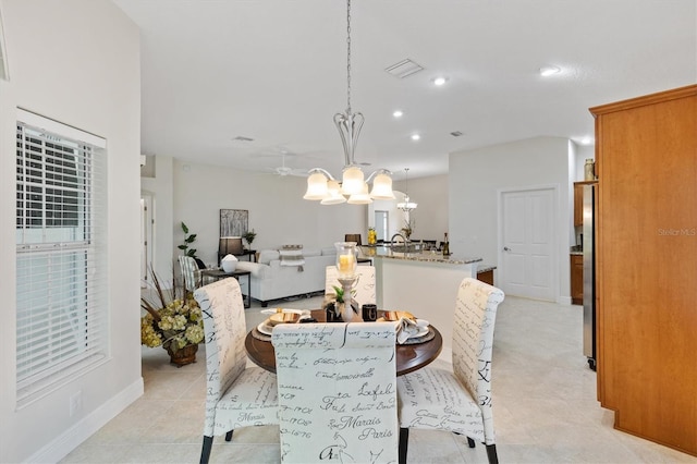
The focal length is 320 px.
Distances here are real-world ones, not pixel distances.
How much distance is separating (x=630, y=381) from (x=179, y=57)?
13.8ft

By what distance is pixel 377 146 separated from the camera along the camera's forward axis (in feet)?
20.2

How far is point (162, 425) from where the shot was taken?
6.88 ft

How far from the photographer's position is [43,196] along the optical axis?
180 cm

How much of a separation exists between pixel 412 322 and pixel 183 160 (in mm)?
7164

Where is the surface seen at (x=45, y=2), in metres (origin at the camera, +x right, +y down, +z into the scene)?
(-1.64, -1.24, 1.75)

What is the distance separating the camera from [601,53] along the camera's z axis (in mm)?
2857

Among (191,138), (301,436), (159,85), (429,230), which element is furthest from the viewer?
(429,230)

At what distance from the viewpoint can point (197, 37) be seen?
8.62 feet

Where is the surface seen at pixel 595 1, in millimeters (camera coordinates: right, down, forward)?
(1680, -1569, 2207)

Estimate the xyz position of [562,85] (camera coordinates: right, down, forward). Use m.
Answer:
(2.32, -1.59, 3.52)

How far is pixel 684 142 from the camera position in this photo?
1816 mm

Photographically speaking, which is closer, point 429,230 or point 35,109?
point 35,109

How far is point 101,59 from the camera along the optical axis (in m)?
2.14

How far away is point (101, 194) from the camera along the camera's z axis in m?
2.15

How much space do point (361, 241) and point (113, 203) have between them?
28.4 ft

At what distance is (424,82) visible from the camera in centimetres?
344

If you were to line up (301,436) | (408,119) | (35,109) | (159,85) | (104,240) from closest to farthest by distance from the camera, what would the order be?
(301,436) < (35,109) < (104,240) < (159,85) < (408,119)

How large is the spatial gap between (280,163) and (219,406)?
21.6 ft

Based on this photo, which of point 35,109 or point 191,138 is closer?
point 35,109

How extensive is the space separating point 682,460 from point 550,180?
14.9 ft

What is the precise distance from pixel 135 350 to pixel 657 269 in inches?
138

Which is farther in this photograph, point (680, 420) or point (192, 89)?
point (192, 89)
